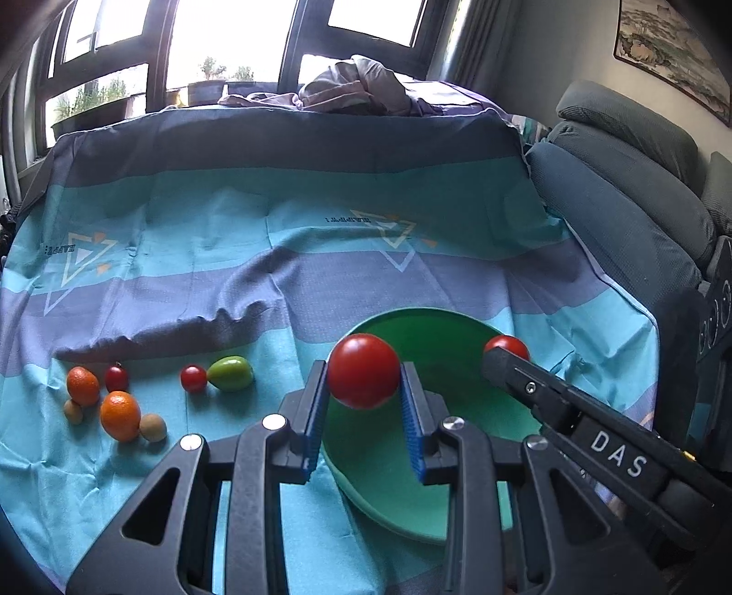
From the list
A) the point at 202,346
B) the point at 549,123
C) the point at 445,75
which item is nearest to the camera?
the point at 202,346

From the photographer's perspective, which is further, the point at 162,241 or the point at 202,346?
the point at 162,241

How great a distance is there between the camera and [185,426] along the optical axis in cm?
19.7

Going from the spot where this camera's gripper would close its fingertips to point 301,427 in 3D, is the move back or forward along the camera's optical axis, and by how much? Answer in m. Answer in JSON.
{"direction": "back", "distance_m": 0.055}

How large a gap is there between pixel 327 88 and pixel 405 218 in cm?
34.5

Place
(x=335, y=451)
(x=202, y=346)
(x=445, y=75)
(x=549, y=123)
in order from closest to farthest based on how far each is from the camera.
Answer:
1. (x=335, y=451)
2. (x=202, y=346)
3. (x=549, y=123)
4. (x=445, y=75)

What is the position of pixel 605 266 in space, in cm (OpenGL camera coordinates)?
(55.3, 7.8, -47.4)

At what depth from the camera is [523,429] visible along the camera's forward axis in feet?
0.720

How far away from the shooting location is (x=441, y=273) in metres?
0.459

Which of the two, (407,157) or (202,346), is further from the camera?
(407,157)

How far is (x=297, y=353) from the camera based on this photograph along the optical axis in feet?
0.824

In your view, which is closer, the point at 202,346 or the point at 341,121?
the point at 202,346

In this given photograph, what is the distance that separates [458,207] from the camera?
22.97 inches

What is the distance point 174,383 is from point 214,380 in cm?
5.4

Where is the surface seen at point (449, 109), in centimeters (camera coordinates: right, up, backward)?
(18.1, 42.0, -49.7)

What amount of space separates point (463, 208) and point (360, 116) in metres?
0.301

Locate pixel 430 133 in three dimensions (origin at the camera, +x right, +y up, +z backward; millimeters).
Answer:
(134, 353, -513)

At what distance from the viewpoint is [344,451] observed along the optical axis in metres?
0.209

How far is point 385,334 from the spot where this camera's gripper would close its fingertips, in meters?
0.125

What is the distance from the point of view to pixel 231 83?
0.850m

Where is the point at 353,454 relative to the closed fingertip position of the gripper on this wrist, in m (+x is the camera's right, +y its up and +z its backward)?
(-0.011, -0.095, -0.081)

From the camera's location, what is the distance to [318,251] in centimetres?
41.9

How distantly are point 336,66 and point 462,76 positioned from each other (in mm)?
791

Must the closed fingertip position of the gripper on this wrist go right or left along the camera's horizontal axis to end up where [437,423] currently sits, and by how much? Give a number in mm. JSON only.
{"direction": "right", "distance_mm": 22}

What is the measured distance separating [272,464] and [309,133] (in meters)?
0.596

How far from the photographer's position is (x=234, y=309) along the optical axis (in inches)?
10.74

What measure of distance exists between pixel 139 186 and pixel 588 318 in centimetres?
91.7
